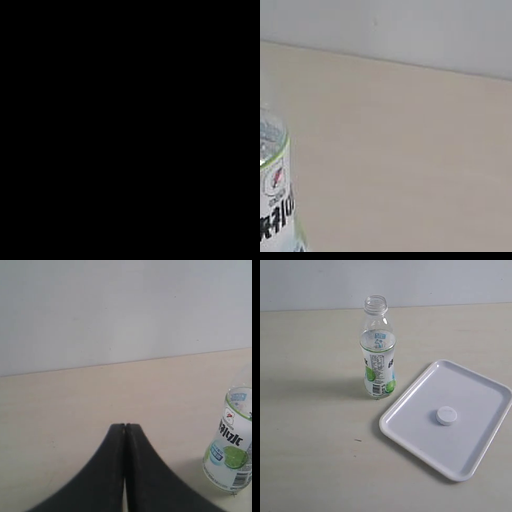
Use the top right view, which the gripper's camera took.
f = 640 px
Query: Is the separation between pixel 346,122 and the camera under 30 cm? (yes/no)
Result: no
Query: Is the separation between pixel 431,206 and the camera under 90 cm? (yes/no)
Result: yes
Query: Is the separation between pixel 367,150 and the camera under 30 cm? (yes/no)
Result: no
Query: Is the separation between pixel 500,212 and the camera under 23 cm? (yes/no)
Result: no
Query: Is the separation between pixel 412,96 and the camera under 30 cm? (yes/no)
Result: no
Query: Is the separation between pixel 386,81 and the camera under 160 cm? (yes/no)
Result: yes
